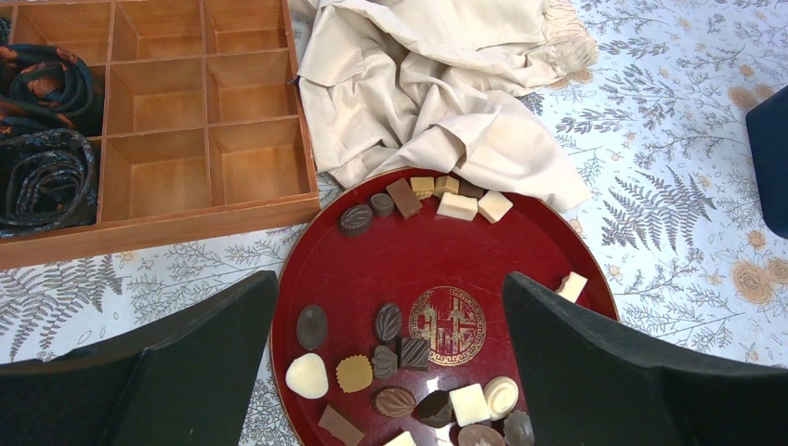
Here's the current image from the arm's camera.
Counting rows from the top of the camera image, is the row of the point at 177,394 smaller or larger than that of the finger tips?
Larger
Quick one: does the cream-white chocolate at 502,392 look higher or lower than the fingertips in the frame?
Lower
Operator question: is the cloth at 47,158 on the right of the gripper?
Nope
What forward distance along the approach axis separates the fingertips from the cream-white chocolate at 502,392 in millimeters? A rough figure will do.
About 24 millimeters
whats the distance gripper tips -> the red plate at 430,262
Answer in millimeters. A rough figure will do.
About 229 millimeters
